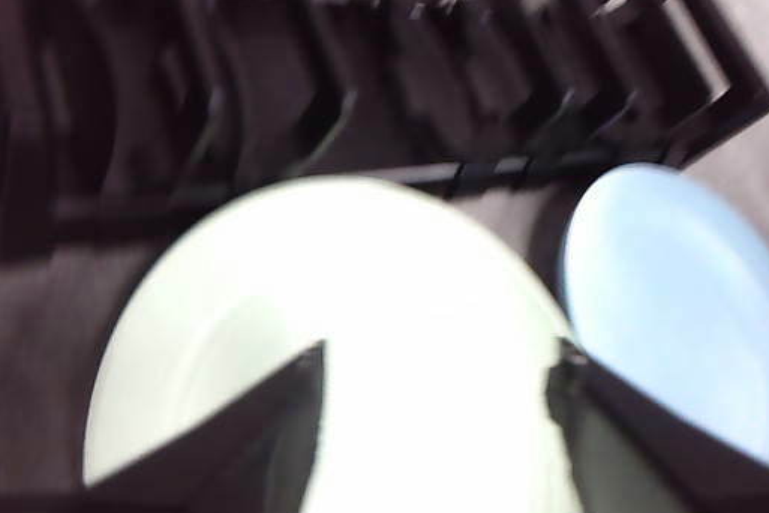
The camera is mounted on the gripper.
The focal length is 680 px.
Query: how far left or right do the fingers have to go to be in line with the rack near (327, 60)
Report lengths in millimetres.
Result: left by 40 millimetres
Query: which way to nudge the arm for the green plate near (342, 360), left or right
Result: left
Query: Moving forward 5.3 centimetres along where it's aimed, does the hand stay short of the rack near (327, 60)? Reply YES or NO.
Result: YES
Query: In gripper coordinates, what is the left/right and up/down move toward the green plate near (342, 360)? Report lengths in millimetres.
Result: left by 40 millimetres, down by 77 millimetres
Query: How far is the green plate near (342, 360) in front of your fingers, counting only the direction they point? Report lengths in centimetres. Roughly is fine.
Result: around 12 centimetres
